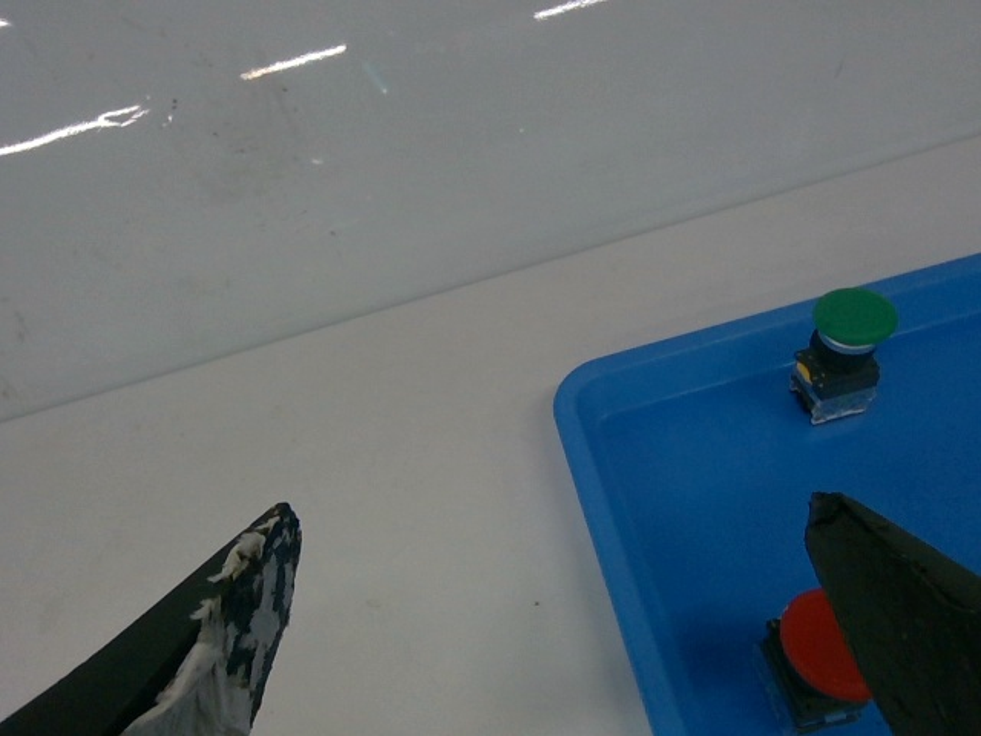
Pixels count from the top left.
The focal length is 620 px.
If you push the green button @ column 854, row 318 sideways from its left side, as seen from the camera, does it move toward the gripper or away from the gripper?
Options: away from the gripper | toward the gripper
away from the gripper
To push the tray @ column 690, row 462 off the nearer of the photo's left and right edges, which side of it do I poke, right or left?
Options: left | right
left
